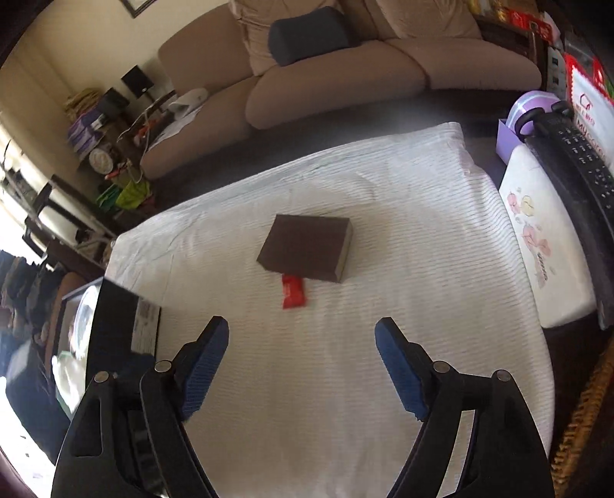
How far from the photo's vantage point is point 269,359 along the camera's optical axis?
0.231m

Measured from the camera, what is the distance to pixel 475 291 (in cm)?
18.4

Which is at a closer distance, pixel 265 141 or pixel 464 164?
pixel 464 164

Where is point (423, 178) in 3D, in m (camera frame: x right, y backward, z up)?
(0.149, -0.254, 0.094)

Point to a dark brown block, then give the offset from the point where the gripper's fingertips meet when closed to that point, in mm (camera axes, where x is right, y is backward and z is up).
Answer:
[307, 246], offset (5, -126, 45)

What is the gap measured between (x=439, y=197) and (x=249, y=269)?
0.253m

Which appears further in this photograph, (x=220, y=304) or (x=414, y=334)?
(x=220, y=304)

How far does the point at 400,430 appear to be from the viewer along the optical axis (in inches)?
5.96

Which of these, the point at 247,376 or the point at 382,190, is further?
the point at 382,190

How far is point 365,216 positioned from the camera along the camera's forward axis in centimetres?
27.2

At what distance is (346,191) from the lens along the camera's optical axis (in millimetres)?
296

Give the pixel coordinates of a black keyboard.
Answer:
(575, 160)

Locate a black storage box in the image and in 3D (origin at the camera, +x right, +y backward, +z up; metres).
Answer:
(111, 328), at (-0.252, -0.225, -0.099)

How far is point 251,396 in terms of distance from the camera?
215 millimetres

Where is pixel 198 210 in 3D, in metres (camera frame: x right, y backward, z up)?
(-0.189, -0.395, 0.081)

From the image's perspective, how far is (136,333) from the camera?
264 mm

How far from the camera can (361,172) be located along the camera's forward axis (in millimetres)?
297

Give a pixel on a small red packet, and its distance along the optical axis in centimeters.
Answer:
(292, 291), 25.8 centimeters

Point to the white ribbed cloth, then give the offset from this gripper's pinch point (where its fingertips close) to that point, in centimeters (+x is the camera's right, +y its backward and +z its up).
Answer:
(345, 345), offset (4.0, -8.3, -5.1)

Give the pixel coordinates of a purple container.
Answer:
(510, 122)

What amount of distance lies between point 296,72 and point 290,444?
992 millimetres

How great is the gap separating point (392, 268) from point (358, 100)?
647 mm

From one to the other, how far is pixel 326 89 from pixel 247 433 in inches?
33.29
